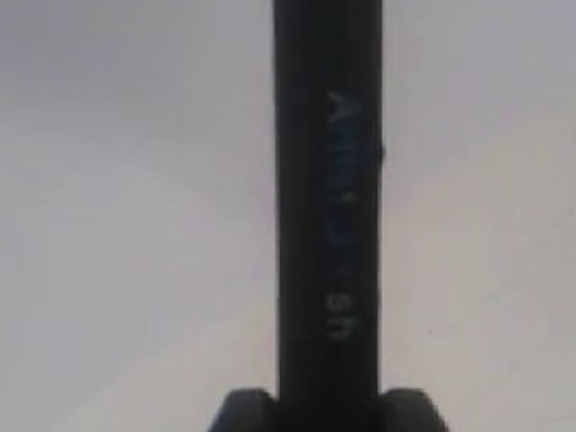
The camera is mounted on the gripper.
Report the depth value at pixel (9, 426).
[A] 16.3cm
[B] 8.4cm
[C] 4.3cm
A
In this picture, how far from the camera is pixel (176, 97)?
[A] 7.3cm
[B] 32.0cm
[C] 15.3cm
C
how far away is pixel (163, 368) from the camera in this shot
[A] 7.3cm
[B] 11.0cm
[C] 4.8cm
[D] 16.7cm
D
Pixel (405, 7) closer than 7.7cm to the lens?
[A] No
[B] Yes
A
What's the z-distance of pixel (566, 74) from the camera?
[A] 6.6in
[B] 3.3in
A
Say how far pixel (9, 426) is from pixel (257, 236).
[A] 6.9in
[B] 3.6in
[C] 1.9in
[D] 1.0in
C
